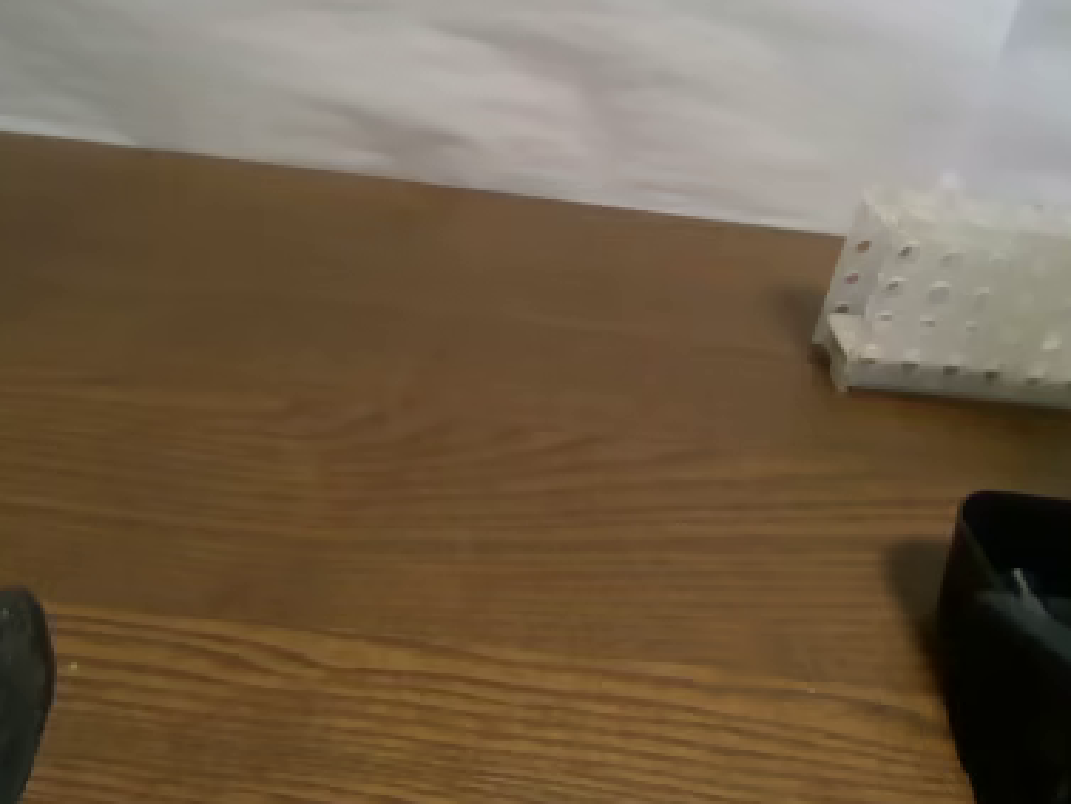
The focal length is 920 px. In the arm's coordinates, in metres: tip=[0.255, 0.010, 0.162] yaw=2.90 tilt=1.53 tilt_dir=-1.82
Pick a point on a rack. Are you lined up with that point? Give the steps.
Rack: at (1024, 302)
Where the gripper would land if it went straight down: below the picture
Error right in the picture ≈ 0.255 m
Error up in the picture ≈ 0.346 m
Picture right, in the arm's axes = (cos(yaw), sin(yaw)) = (cos(2.90), sin(2.90)) = (-0.971, 0.239)
Picture up, in the arm's axes = (-sin(yaw), cos(yaw)) = (-0.239, -0.971)
Move = error right × picture right + error up × picture up = 0.255 × (-0.971, 0.239) + 0.346 × (-0.239, -0.971) = (-0.330, -0.275) m
Target = tip + move = (0.255, 0.010) + (-0.330, -0.275) = (-0.075, -0.265) m
Length of the move = √((-0.330)² + (-0.275)²) = 0.430 m
Lined up (within 0.02 m)? 0.430 ≥ 0.02, so no
